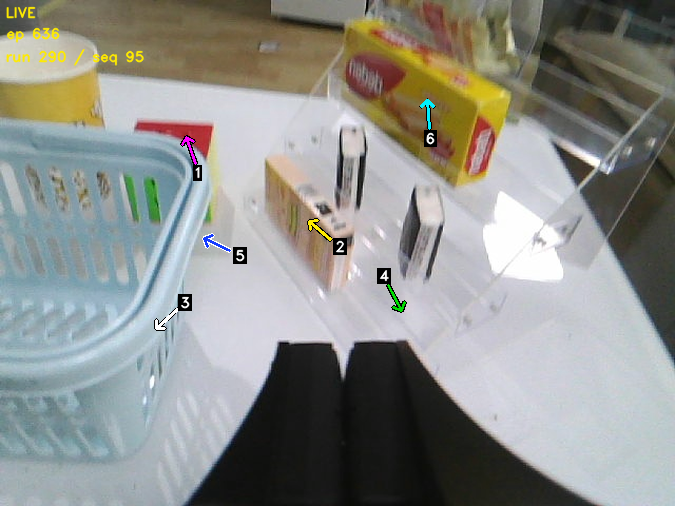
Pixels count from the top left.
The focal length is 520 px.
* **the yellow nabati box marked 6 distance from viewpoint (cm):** 46
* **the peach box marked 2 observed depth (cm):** 53
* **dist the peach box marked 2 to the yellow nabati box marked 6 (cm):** 17
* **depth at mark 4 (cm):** 55
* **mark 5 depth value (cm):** 60
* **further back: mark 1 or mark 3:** mark 1
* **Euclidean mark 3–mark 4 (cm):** 31
